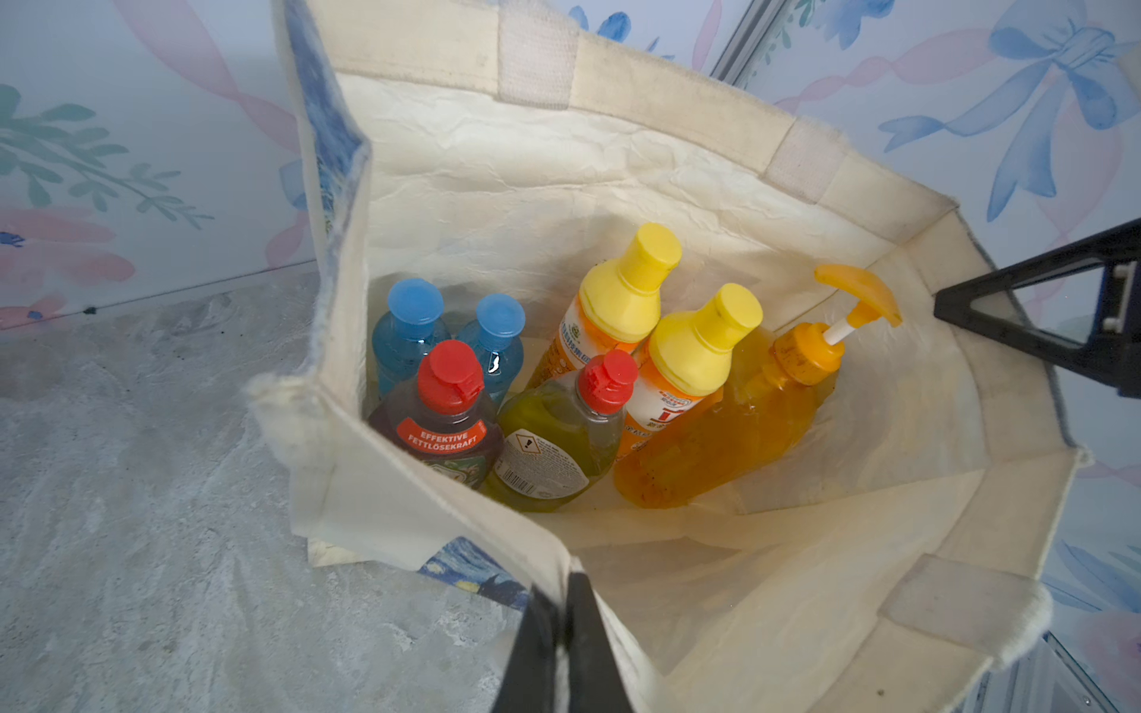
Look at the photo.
[request] A point one quarter of the way from the red cap @ (449, 377) toward the bottle @ (719, 444) lies on which side of the red cap @ (449, 377), right or left?
[reply] right
[request] To wedge a folded napkin into the gap between the red cap @ (449, 377) and the bottle @ (719, 444), which side of the bottle @ (719, 444) should it go against, from the camera's view: left or right?
[reply] left
